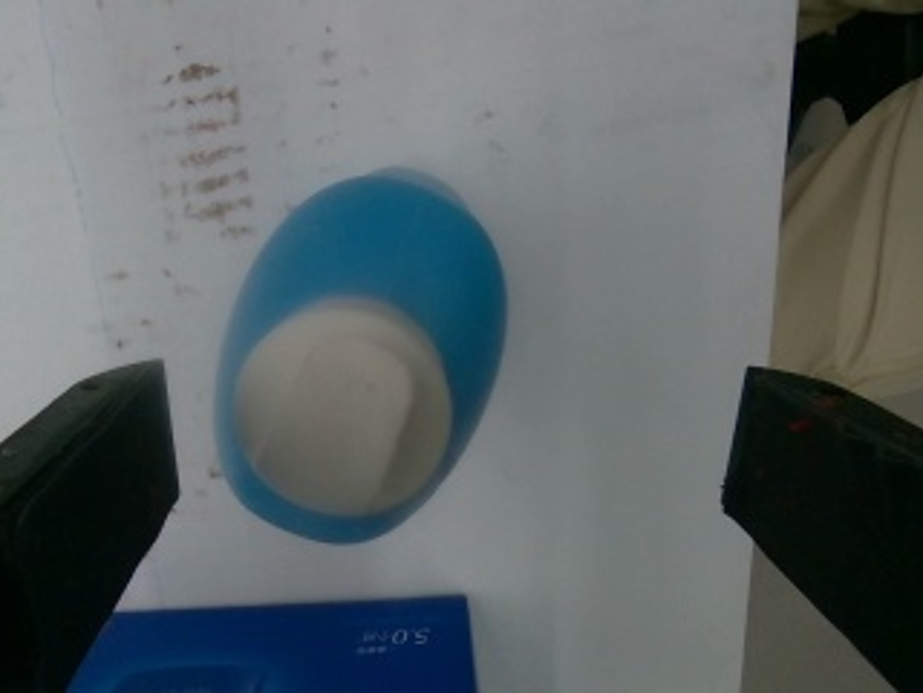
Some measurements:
The vector from the white cap at (344, 397) to the blue bottle at (367, 319) has a length of 1.3 centimetres.
The real-world width of the white cap at (344, 397) is close to 3.2 centimetres.
